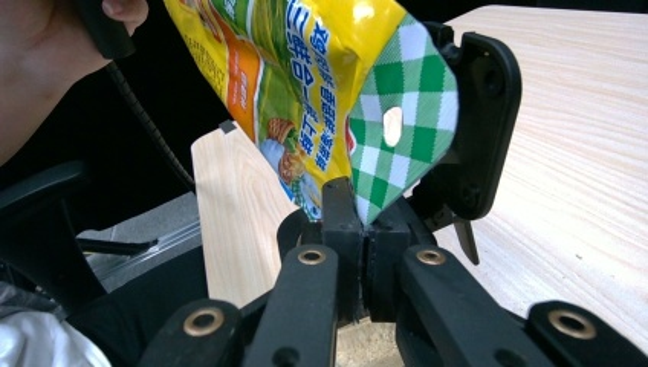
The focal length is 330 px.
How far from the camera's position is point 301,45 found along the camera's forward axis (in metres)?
0.087

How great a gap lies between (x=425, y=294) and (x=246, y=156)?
40.8 cm

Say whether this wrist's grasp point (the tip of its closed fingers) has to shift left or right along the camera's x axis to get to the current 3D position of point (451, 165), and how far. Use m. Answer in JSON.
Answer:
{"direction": "right", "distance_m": 0.047}

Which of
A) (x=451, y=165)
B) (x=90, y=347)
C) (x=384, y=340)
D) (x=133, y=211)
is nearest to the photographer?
(x=451, y=165)

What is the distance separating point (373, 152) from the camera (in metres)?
0.081

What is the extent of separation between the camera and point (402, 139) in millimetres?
74

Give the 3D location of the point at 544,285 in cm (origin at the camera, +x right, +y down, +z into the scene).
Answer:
(13.6, 6.3, 20.3)

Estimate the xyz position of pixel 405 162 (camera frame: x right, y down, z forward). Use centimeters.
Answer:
(1.8, -0.5, 7.4)

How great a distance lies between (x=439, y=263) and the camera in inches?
2.77

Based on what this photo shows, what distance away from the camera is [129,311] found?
14.82 inches

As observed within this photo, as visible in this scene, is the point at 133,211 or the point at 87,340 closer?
the point at 87,340

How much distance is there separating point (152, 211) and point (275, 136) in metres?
1.658

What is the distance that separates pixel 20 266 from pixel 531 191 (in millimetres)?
626

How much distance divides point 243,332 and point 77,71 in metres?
0.280

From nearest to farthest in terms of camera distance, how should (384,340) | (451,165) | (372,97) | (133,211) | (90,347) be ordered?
(372,97) → (451,165) → (384,340) → (90,347) → (133,211)

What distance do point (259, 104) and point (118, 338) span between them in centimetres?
33.6

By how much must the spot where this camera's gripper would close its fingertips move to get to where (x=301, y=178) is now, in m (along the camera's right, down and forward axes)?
(-0.019, -0.009, 0.042)

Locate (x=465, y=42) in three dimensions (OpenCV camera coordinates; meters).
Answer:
(0.051, -0.051, 0.119)

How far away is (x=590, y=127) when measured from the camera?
29.3 cm

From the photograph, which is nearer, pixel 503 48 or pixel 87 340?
pixel 503 48

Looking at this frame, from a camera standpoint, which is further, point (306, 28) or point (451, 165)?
point (451, 165)

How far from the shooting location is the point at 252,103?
16.1cm

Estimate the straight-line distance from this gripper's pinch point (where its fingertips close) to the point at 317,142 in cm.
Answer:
3.1

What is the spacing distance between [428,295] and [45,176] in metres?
0.549

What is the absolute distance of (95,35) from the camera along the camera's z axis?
22.9 centimetres

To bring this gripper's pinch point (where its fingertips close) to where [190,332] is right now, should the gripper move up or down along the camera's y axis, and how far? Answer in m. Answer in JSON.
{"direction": "down", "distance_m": 0.018}

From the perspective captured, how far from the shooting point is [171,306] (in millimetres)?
377
